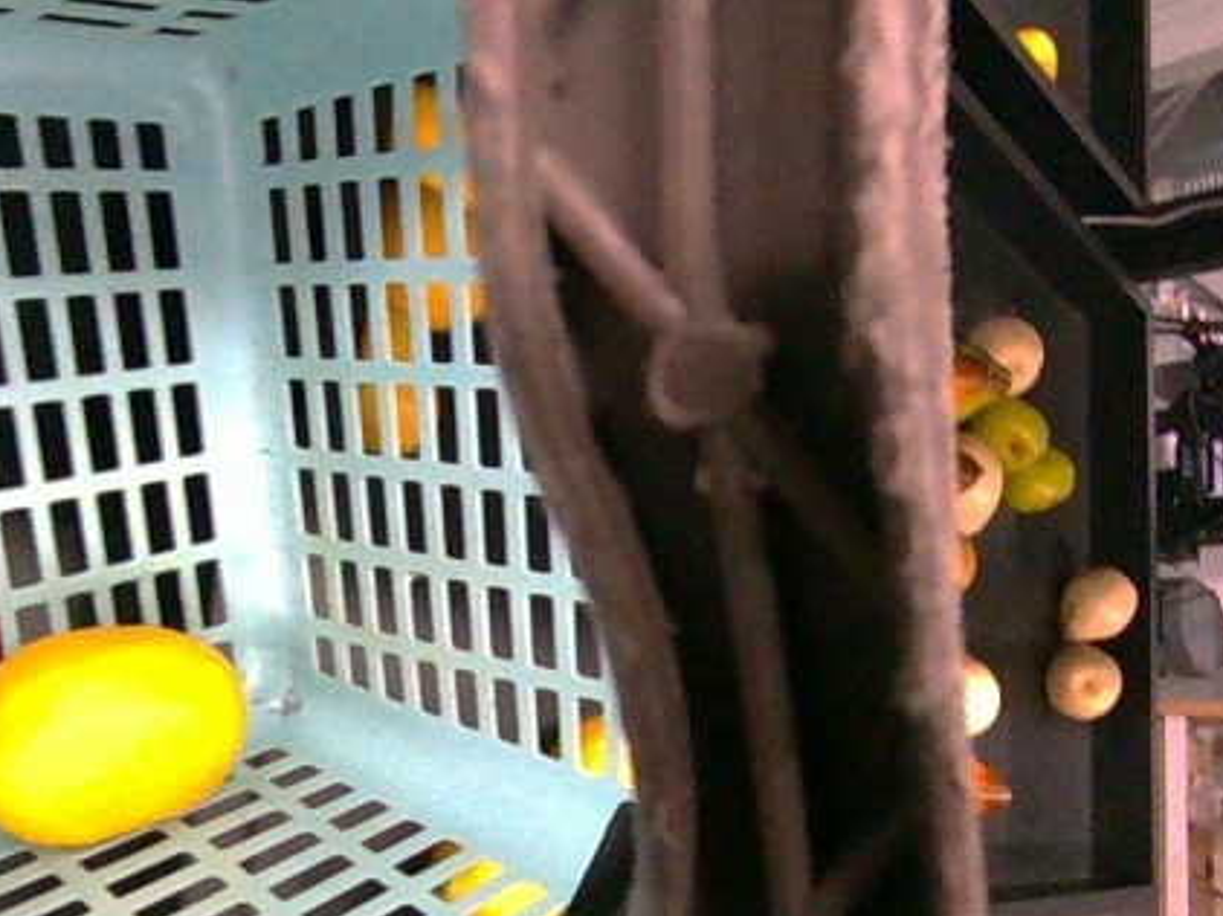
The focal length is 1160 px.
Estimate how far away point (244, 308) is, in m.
0.342
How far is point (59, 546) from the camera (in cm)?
32.1
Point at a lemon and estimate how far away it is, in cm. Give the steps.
Location: (94, 734)
Endpoints: (61, 636), (125, 829)
Span in the image = sqrt((125 - 61)^2 + (829 - 636)^2) = 203 px
Actual span: about 5.4 cm
Depth = focal length * actual span / span in the image = 1160 * 5.4 / 203 = 30.9 cm
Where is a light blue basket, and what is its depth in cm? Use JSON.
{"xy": [36, 389], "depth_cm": 30.6}
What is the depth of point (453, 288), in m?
0.292
